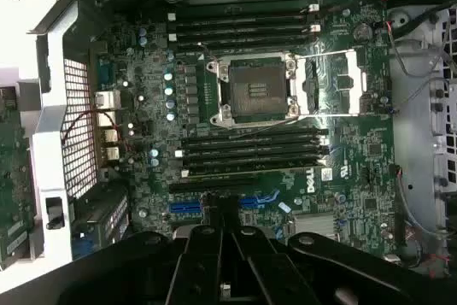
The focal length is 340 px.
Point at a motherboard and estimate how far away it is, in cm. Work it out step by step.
Location: (255, 103)
Endpoints: (101, 139), (392, 125)
Apparent span = sqrt((392 - 101)**2 + (139 - 125)**2) = 291 px
Real span ~ 30.4 cm
Distance from the camera = focal length * real span / apparent span = 340 * 30.4 / 291 = 35.5 cm
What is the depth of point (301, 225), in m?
0.350
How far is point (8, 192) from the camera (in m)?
0.310
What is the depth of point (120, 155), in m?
0.345
